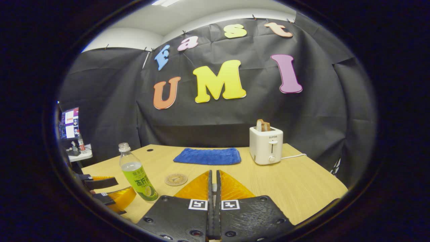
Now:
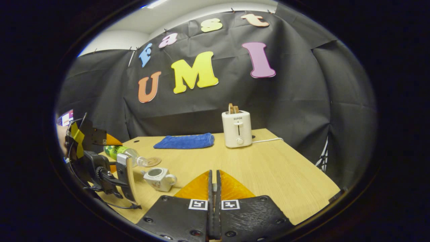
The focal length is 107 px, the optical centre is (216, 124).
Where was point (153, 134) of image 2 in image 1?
[168, 143]
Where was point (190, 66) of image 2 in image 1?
[215, 74]
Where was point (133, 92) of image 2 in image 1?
[148, 96]
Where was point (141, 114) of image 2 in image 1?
[155, 121]
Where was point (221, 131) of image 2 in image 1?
[246, 145]
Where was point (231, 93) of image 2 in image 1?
[259, 108]
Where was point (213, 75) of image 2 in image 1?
[240, 87]
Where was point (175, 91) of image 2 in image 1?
[197, 100]
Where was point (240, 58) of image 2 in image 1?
[268, 71]
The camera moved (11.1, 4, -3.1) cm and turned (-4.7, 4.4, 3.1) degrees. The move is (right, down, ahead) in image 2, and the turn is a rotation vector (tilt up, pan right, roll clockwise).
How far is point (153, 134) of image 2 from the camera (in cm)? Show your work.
In image 1: (168, 143)
Lens distortion: too large to triangulate
Depth by eye ~ 86.7 cm
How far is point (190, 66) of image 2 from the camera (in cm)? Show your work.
In image 1: (215, 74)
Lens distortion: too large to triangulate
Depth by eye ~ 68.4 cm
